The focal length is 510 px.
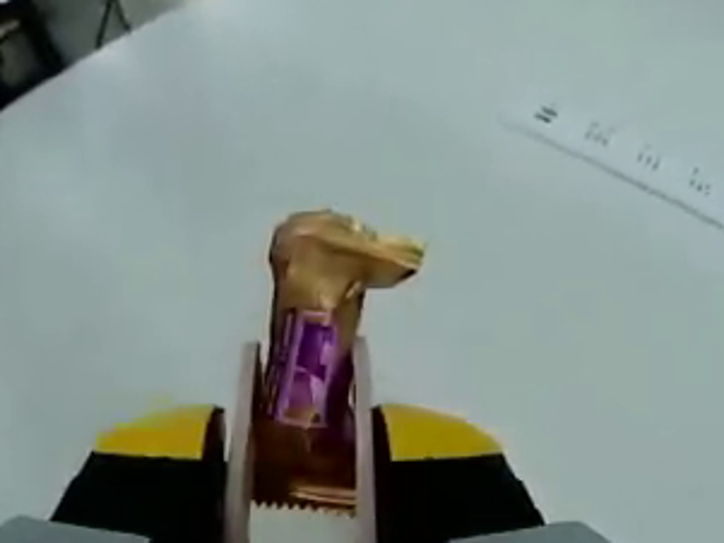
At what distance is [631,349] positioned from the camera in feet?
0.75

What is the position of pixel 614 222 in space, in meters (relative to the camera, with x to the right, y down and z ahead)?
(0.151, -0.023, 0.277)

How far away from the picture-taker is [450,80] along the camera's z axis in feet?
1.25

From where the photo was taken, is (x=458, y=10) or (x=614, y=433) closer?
(x=614, y=433)

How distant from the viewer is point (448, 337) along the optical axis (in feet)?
0.82

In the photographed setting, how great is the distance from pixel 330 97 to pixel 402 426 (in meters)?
0.33

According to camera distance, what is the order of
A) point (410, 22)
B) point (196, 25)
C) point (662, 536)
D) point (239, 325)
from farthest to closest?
point (196, 25)
point (410, 22)
point (239, 325)
point (662, 536)

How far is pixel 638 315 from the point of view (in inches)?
9.43

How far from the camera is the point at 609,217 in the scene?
0.28 meters

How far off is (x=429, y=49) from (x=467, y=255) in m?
0.23

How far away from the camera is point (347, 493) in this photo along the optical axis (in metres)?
0.11

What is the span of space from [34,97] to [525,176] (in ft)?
1.71

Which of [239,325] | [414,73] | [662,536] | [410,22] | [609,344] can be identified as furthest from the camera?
[410,22]

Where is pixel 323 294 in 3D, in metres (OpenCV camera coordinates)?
(-0.009, 0.006, 0.127)

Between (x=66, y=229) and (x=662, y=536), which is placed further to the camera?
(x=66, y=229)

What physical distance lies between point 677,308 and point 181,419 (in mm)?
248

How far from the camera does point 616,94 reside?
0.35m

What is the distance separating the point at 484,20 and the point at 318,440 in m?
0.45

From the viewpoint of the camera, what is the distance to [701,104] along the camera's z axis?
1.084 feet

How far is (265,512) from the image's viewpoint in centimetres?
20.4

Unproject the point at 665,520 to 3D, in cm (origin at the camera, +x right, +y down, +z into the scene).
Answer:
(13.4, 11.5, 17.6)

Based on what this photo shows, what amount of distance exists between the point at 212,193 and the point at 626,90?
0.33 meters

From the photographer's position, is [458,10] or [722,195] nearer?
[722,195]
